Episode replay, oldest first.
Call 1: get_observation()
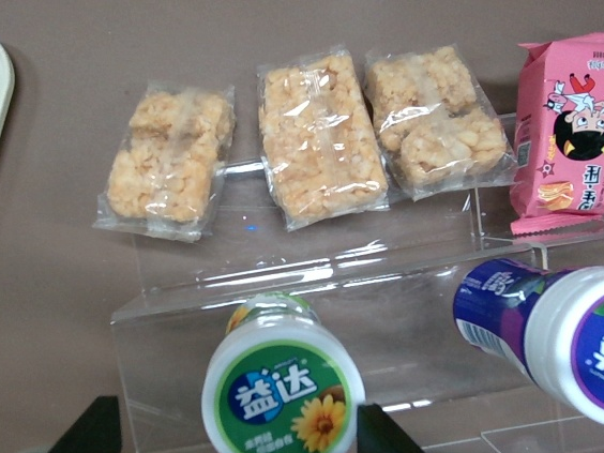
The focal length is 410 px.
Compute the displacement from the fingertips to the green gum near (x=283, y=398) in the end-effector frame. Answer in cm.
1.4 cm to the right / 0.7 cm up / 1.5 cm back
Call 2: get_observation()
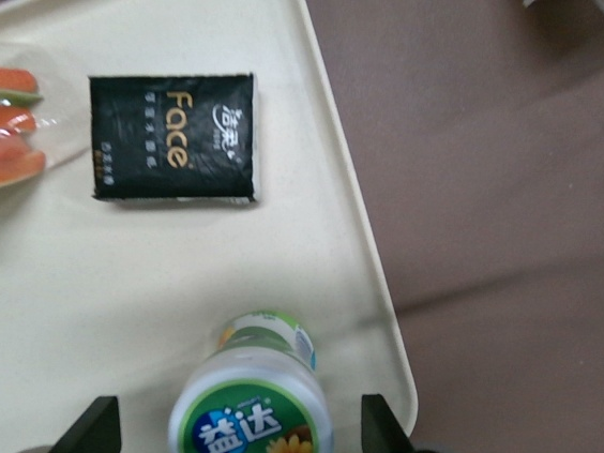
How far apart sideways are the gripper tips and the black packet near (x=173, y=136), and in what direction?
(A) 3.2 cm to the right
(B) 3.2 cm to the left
B
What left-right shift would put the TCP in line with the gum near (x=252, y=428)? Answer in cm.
0.4 cm to the right
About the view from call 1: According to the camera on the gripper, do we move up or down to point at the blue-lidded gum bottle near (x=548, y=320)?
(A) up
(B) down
A
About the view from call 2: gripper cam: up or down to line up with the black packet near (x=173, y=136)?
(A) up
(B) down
A
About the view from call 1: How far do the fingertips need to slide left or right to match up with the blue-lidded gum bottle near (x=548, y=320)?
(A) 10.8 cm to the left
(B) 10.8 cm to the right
B
